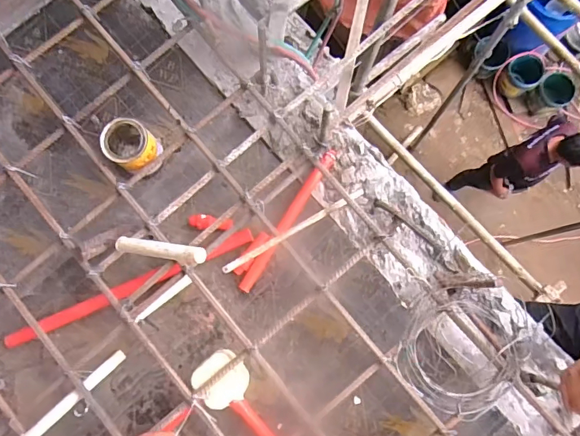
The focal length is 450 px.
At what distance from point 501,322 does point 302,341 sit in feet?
1.20

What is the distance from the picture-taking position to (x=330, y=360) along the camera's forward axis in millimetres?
842

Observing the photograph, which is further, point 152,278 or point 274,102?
point 274,102

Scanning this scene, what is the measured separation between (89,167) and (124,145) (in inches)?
3.63

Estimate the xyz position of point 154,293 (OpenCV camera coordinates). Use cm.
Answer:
(-24.6, 13.8, 81.3)

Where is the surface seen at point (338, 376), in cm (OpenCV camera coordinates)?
(9.1, 29.6, 83.6)

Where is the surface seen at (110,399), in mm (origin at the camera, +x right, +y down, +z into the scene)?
(-332, 336, 833)

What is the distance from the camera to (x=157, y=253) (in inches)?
28.82

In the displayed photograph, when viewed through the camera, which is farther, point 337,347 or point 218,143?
point 218,143

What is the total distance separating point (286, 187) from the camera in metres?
0.85

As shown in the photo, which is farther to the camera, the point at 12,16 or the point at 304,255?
the point at 12,16

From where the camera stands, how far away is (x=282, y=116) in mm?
850

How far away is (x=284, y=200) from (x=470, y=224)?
1.62 m

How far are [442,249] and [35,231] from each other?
781 millimetres

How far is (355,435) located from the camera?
804 mm

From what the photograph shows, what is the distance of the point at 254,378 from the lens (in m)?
0.83

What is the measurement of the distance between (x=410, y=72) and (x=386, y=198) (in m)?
1.51

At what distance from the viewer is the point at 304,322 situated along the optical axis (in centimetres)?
85.4

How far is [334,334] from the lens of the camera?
84.7 centimetres

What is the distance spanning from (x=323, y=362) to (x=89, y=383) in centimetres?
42.3

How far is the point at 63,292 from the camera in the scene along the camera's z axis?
87.2 centimetres
